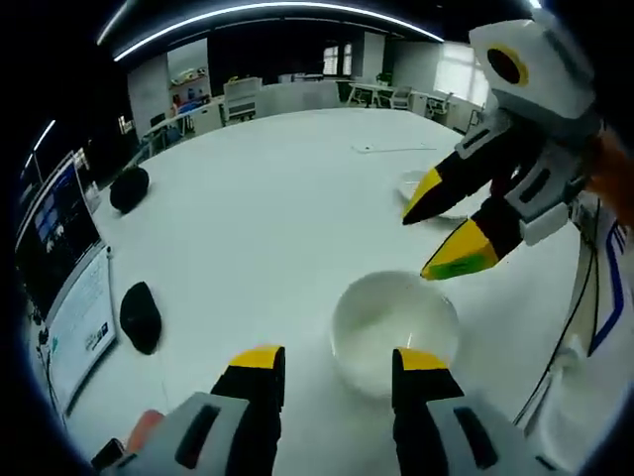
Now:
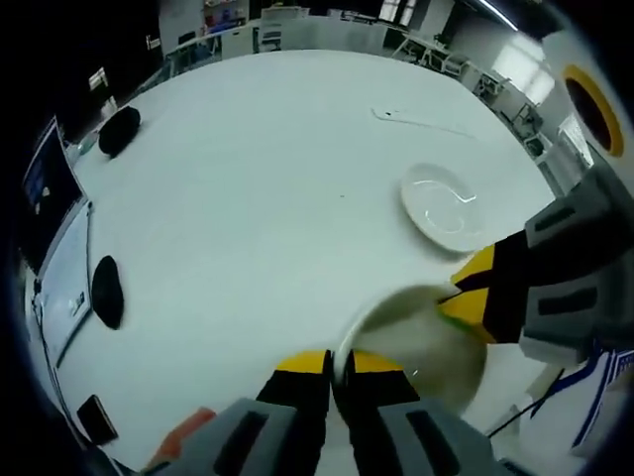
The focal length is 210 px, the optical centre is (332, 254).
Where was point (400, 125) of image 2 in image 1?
[380, 153]
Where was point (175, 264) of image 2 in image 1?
[224, 274]
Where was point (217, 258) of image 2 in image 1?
[268, 261]
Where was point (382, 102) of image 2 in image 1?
[357, 141]
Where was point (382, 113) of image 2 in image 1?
[362, 148]
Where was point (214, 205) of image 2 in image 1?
[253, 226]
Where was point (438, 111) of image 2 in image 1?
[404, 138]
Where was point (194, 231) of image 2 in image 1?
[239, 247]
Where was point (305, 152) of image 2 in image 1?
[317, 182]
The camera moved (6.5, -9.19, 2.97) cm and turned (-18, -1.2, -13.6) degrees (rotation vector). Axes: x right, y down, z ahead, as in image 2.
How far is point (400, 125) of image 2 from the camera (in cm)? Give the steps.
Match in image 1: (380, 153)
Lens distortion: too large to triangulate
Depth by eye ≈ 34.9 cm
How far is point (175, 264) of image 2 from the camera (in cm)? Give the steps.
Match in image 1: (224, 274)
Lens distortion: too large to triangulate
Depth by eye ≈ 20.1 cm
